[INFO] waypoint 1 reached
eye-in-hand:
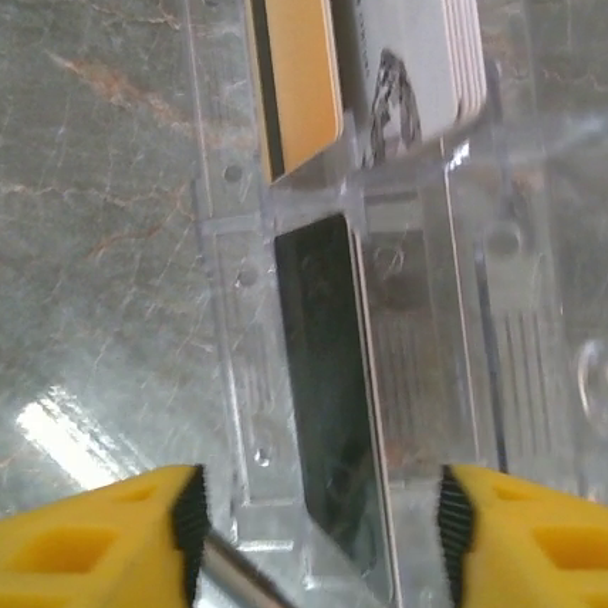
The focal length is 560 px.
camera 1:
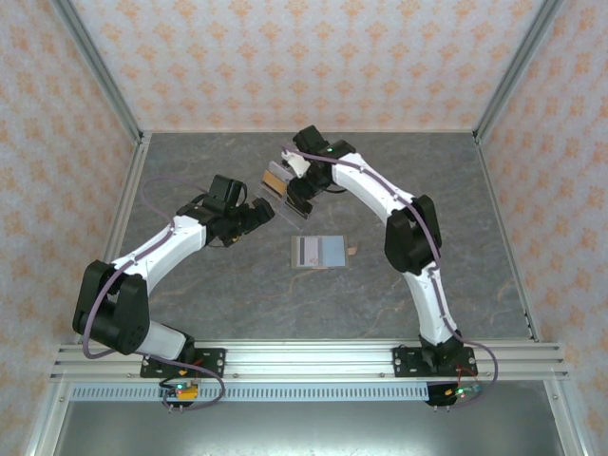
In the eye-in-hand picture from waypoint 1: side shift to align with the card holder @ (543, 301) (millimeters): right 73
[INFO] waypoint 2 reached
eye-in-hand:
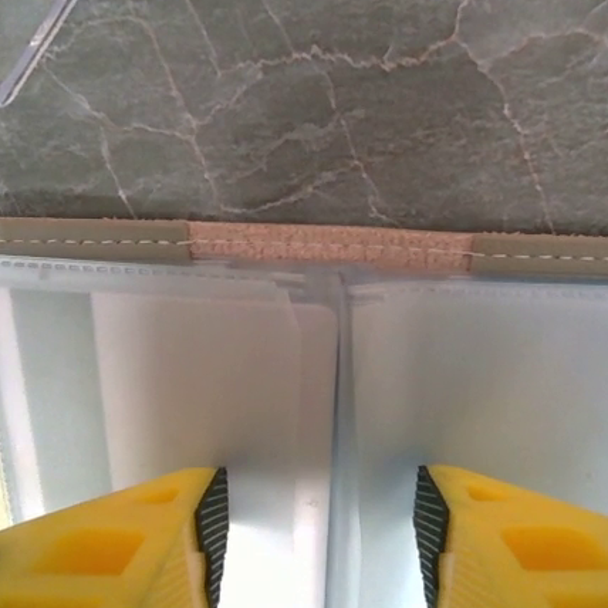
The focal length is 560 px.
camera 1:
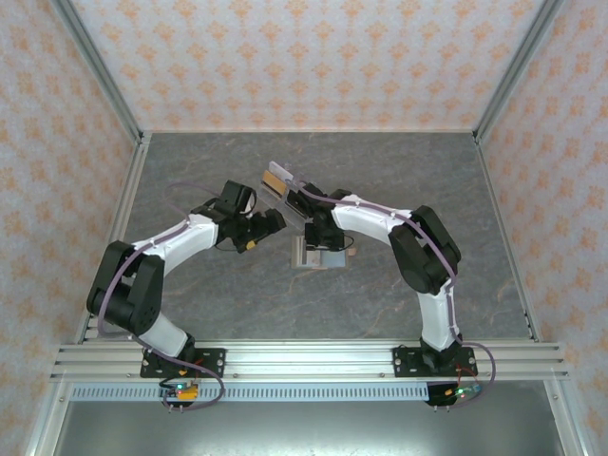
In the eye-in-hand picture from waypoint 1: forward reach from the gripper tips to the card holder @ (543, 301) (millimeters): 94
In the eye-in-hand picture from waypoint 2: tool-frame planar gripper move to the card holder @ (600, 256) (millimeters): right 41, then up 40
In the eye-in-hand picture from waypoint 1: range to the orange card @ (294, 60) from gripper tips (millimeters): 99
